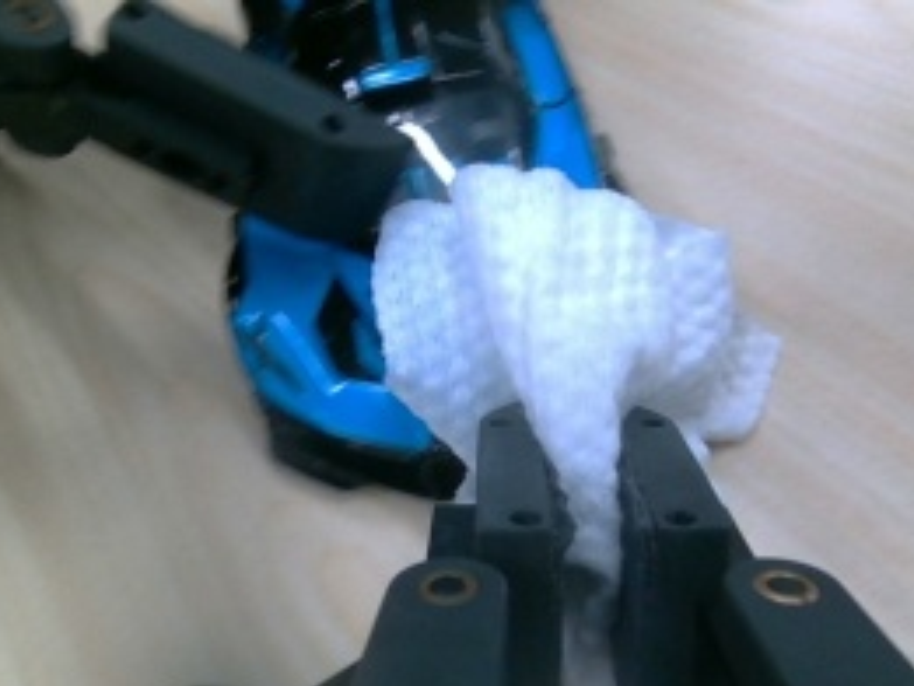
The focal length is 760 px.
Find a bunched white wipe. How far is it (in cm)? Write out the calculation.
Pixel: (569, 306)
Edge pixels: (454, 449), (677, 221)
Apparent size = sqrt((677 - 454)^2 + (449 - 221)^2) = 319 px
Physical size ≈ 4.1 cm
Distance from the camera = focal length * physical size / apparent size = 760 * 4.1 / 319 = 9.8 cm
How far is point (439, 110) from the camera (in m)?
0.13
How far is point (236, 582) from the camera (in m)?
0.12
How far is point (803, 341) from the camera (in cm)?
13.2
